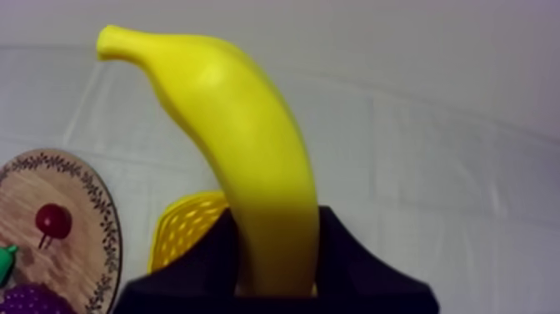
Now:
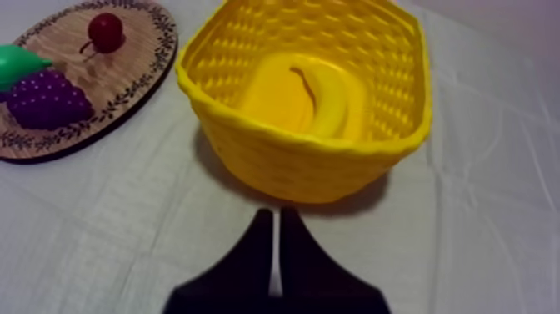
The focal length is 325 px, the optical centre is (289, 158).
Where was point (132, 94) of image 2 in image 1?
[101, 299]
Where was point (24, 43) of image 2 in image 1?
out of view
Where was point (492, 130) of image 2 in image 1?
[426, 256]
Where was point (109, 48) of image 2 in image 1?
[62, 234]
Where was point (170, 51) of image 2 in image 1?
[116, 244]
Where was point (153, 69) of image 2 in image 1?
[109, 269]
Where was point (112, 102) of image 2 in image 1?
[88, 306]
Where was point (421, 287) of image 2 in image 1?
out of view
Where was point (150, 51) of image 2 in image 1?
[98, 242]
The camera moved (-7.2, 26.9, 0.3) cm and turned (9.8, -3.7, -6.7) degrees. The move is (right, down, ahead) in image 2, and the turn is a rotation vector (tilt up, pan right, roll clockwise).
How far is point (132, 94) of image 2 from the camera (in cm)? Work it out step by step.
Same point in image 1: (101, 299)
Lens distortion: too large to triangulate
Estimated depth: about 30.5 cm
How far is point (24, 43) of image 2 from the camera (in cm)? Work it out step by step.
Same point in image 1: out of view, so can't triangulate
Estimated depth: about 35.0 cm
